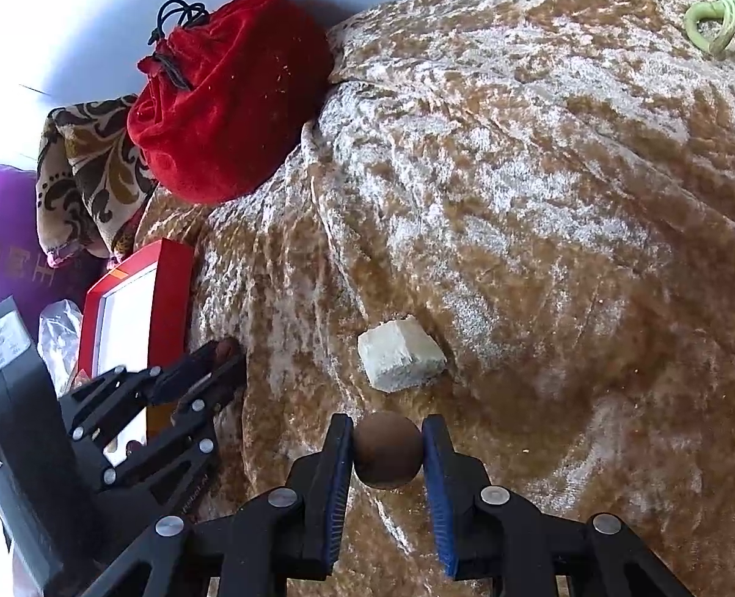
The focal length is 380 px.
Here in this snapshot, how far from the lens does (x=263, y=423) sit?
0.629ft

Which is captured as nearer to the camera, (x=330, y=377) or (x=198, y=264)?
(x=330, y=377)

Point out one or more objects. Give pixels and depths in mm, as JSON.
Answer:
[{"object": "round brown fruit", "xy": [388, 450], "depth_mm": 107}, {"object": "pale whitish block", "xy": [401, 361], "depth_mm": 134}, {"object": "red box", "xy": [131, 306], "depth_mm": 321}, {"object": "cloth", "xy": [619, 214], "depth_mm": 110}]

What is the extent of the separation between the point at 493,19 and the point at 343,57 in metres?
0.109

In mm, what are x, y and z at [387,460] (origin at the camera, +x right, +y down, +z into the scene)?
(6, 49, 107)

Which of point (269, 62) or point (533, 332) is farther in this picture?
point (269, 62)

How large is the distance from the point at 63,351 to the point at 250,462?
399 millimetres

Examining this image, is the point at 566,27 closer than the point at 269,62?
Yes

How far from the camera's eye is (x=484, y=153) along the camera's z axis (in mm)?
147

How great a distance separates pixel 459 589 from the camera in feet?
0.342

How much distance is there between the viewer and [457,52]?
0.542 ft

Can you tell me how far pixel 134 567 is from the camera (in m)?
0.049

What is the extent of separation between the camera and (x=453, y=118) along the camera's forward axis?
160 mm

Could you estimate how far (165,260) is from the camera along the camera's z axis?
9.65 inches

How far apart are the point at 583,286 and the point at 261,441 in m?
0.174

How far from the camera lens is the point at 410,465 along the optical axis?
10.8 cm

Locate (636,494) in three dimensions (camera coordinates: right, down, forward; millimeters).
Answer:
(87, 62, 87)

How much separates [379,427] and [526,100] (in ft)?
0.425
